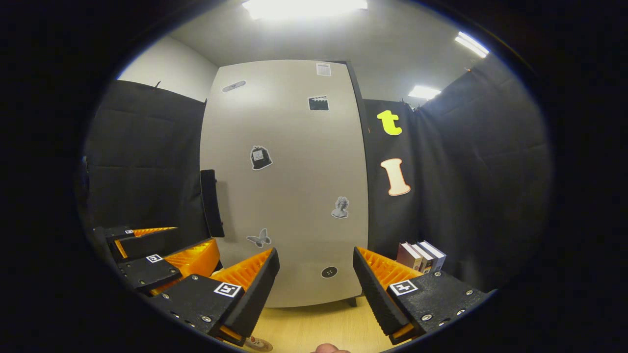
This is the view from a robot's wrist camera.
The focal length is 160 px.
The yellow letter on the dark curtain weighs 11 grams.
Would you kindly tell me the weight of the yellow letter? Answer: 11 grams
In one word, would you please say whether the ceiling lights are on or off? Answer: On
Identify the one closer to the camera: the spot at pixel x=363, y=115 or the spot at pixel x=432, y=247. Use a full sentence. Answer: Of the spot at pixel x=363, y=115 and the spot at pixel x=432, y=247, the one in front from the camera's view is the spot at pixel x=363, y=115.
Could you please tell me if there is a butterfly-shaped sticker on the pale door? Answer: Yes, there is a butterfly-shaped sticker on the pale door.
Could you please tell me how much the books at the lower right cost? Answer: The photo can't show that.
